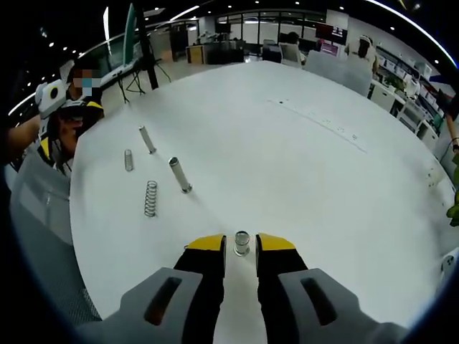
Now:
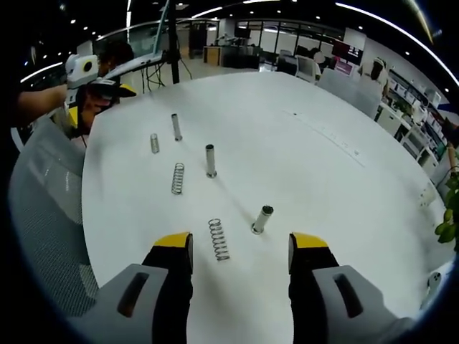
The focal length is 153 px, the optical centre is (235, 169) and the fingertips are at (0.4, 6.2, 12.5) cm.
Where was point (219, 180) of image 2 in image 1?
[195, 194]
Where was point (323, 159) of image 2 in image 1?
[318, 150]
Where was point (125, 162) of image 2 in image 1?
[103, 184]
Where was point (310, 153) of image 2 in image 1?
[302, 145]
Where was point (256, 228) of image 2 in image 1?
[237, 251]
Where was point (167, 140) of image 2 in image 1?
[141, 155]
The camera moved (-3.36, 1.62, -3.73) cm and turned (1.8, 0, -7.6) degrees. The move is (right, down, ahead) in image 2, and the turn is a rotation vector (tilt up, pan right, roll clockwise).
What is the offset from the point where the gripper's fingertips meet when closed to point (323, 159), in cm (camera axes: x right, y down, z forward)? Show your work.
Match in image 1: (318, 150)
Lens distortion: too large to triangulate
Estimated depth ≈ 29.0 cm
Right of the camera ≈ 19.1 cm
Down from the camera ≈ -2.2 cm
Offset = (right, down, depth) - fingertips = (19.1, -2.2, 29.0) - (0.4, 6.2, 12.5) = (18.7, -8.4, 16.5) cm
If I closed now, would that point be between the fingertips? no
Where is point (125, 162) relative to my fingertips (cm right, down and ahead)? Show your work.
Match in image 1: (103, 184)
Lens distortion: too large to triangulate
Estimated depth ≈ 24.5 cm
Right of the camera ≈ -21.7 cm
Down from the camera ≈ -1.5 cm
Offset = (right, down, depth) - fingertips = (-21.7, -1.5, 24.5) - (0.4, 6.2, 12.5) = (-22.1, -7.7, 12.0) cm
If I closed now, would that point be between the fingertips? no
